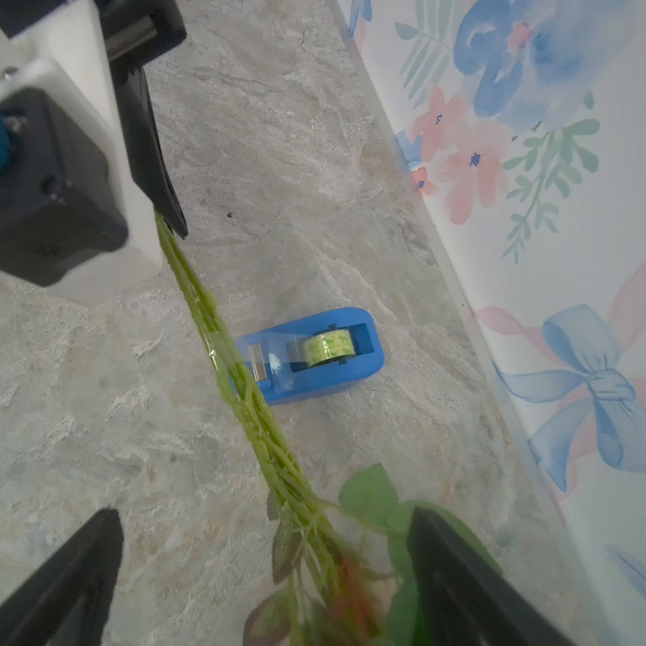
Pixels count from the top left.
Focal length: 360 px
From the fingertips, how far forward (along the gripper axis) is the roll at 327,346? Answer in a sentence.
The forward offset of the roll at 327,346 from the gripper's fingertips along the gripper's axis is 6.6in.
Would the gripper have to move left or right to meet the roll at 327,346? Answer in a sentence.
Horizontally, the roll at 327,346 is offset from the gripper to the right.
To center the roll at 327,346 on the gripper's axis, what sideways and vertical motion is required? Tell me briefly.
Go 1.5in to the right and 1.7in down.
